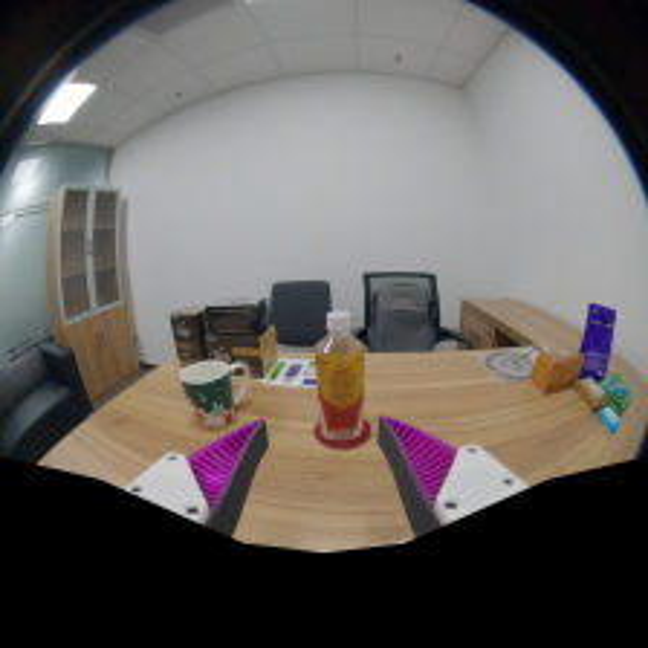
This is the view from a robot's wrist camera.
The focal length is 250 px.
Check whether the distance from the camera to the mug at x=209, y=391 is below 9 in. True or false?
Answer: False.
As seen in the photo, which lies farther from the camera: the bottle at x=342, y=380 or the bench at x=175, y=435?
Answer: The bench.
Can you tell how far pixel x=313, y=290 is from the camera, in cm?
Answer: 148.5 cm.
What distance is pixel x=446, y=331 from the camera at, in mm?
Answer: 1206 mm.
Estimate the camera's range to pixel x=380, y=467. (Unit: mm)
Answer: 287 mm.
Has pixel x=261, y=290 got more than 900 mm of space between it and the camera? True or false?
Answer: True.
